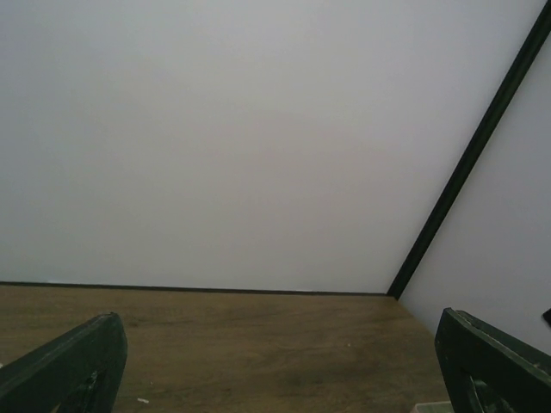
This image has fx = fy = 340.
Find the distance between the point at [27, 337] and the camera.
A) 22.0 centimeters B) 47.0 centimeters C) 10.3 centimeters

B)

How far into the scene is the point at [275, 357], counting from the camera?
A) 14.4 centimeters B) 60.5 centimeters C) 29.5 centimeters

B)

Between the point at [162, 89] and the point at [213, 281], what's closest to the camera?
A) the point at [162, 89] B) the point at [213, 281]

A)

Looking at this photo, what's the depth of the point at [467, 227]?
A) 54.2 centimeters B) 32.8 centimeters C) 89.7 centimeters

C)

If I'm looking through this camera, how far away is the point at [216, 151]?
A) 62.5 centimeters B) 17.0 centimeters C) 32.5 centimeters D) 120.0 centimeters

A)

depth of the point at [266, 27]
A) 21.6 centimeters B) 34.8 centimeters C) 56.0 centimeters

C)

